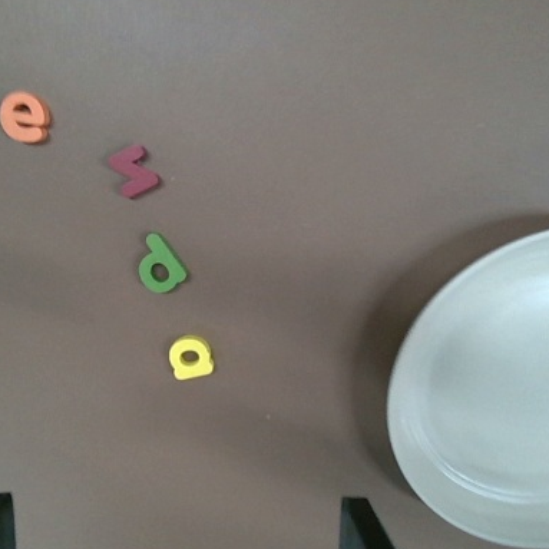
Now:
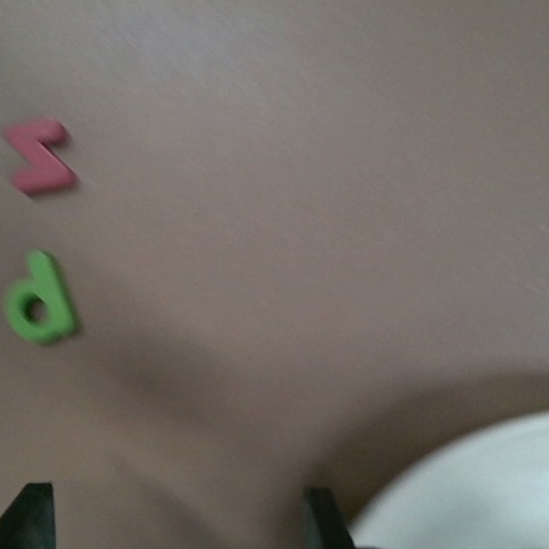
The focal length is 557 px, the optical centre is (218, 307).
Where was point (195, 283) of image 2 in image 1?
[257, 224]
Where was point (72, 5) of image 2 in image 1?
[124, 62]
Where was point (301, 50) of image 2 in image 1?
[287, 49]
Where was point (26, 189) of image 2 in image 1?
[130, 195]
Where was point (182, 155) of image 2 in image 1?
[226, 142]
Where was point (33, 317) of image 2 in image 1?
[157, 276]
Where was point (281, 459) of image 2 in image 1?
[343, 321]
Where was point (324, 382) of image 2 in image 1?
[358, 264]
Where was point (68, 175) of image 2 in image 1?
[155, 178]
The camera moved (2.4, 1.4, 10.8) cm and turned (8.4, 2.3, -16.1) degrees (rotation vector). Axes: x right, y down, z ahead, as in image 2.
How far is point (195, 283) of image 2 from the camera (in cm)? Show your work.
Match in image 1: (257, 224)
Lens distortion: small
Without the rotation = (257, 224) rotated by (-8.4, -2.3, 16.1) degrees = (244, 316)
Disparity in x = 244 - 195 = 49 px
Pixels from centre = 244 - 218 = 26 px
Depth = (focal length * move right - pixels from centre * move ahead) / disparity = (557 * 2.4 - 26 * 10.8) / 49 = (1336.8 - 280.8) / 49 = 1056 / 49 = 21.6 cm
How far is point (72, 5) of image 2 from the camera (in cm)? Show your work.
Match in image 1: (124, 62)
Lens distortion: small
Without the rotation = (124, 62) rotated by (-8.4, -2.3, 16.1) degrees = (164, 134)
Disparity in y = 134 - 5 = 129 px
Pixels from centre = 134 - 307 = -173 px
Depth = (focal length * move down - pixels from centre * move ahead) / disparity = (557 * 1.4 - (-173) * 10.8) / 129 = (779.8 - (-1868.4)) / 129 = 2648.2 / 129 = 20.5 cm
